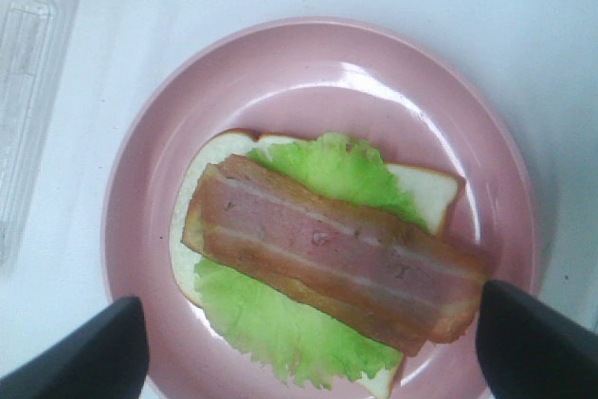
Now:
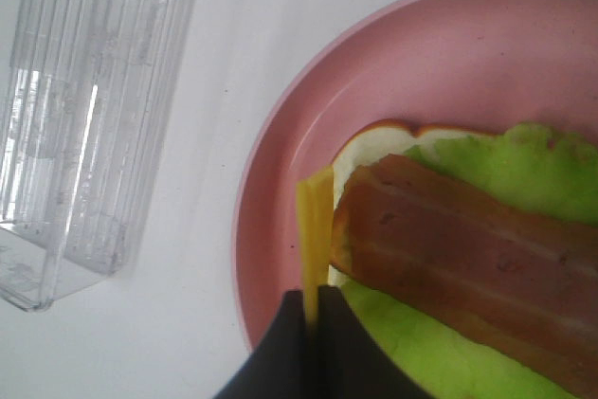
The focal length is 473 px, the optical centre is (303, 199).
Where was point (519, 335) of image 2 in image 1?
[328, 293]
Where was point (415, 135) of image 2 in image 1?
[255, 140]
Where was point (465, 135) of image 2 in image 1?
[291, 140]
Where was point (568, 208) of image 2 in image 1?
[361, 196]
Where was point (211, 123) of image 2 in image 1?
[89, 129]
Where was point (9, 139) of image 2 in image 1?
out of view
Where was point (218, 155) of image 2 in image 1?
[95, 158]
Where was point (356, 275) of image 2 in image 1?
[207, 254]
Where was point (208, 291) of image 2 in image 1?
[85, 281]
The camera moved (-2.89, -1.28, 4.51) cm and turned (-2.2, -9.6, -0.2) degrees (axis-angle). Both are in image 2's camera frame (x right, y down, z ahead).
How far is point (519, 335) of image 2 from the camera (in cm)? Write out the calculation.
Same point in image 1: (328, 293)
Lens distortion: small
Corrected for the turn = (328, 293) rotated by (2.2, 9.6, 0.2) degrees = (408, 276)
Shift in x = 408 - 519 = -111 px
Pixels from centre = 408 - 303 = 105 px
Depth = (focal length * move right - pixels from centre * move ahead) / shift = (473 * (-2.89) - 105 * 4.51) / (-111) = (-1366.97 - 473.55) / (-111) = -1840.52 / (-111) = 16.6 cm
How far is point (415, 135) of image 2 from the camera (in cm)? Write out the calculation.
Same point in image 1: (255, 140)
Lens distortion: small
Corrected for the turn = (255, 140) rotated by (2.2, 9.6, 0.2) degrees = (335, 122)
Shift in x = 335 - 415 = -80 px
Pixels from centre = 335 - 303 = 32 px
Depth = (focal length * move right - pixels from centre * move ahead) / shift = (473 * (-2.89) - 32 * 4.51) / (-80) = (-1366.97 - 144.32) / (-80) = -1511.29 / (-80) = 18.9 cm
